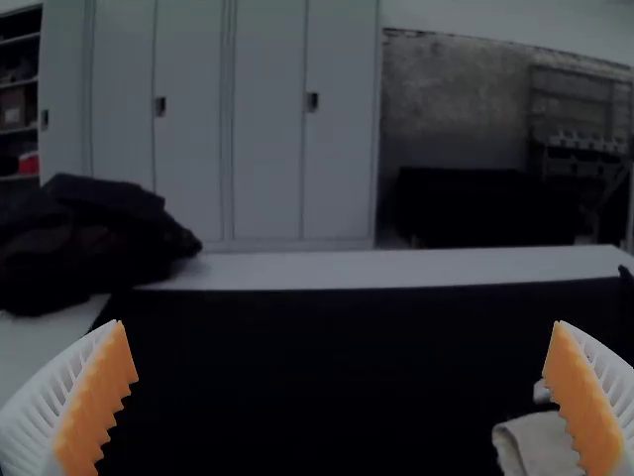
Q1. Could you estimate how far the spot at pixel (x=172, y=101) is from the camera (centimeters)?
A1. About 327.3 centimeters

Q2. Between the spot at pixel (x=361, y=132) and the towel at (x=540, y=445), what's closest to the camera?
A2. The towel at (x=540, y=445)

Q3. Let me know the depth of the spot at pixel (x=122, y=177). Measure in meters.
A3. About 3.369 meters

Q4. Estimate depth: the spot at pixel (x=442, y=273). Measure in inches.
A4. About 40.5 inches

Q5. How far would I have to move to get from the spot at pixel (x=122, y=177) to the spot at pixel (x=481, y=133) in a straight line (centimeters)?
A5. About 266.5 centimeters

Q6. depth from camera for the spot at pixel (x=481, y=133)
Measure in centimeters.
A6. About 402.6 centimeters

